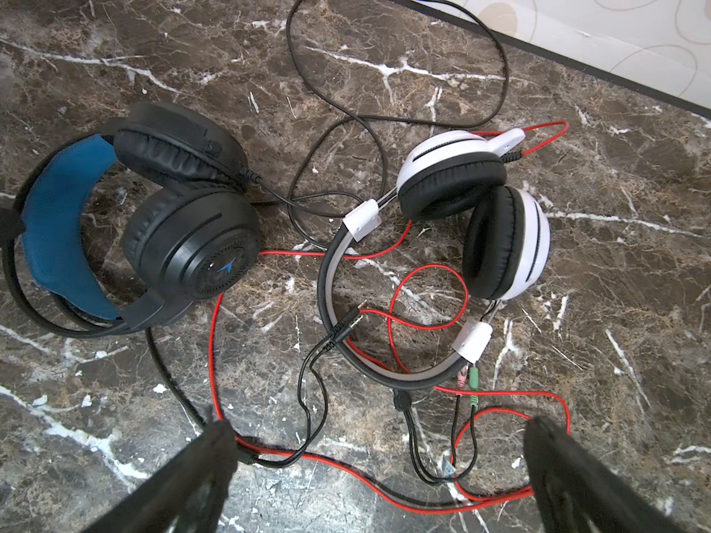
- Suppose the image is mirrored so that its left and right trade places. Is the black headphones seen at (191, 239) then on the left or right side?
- right
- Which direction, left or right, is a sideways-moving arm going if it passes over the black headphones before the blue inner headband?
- left
